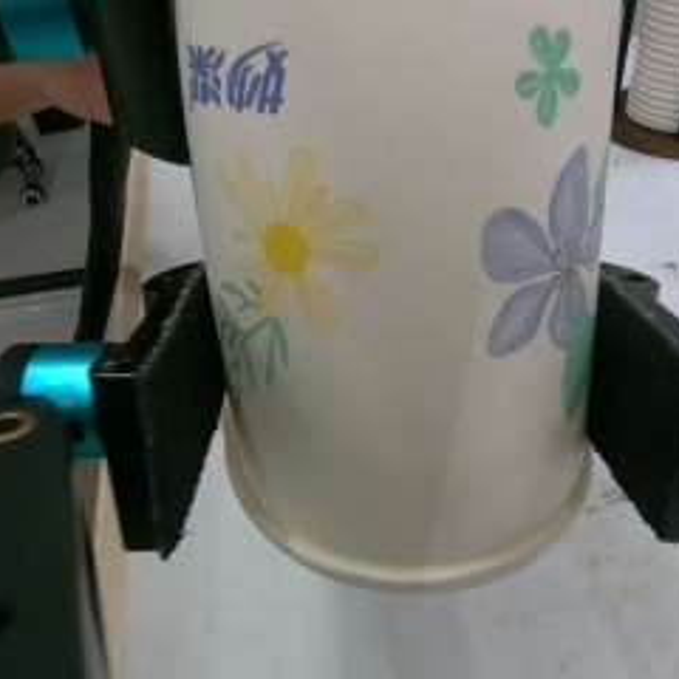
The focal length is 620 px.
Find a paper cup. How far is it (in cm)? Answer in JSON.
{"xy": [400, 120], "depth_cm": 7.0}
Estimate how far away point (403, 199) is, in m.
0.073
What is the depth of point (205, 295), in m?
0.100
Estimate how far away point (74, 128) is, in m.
2.584
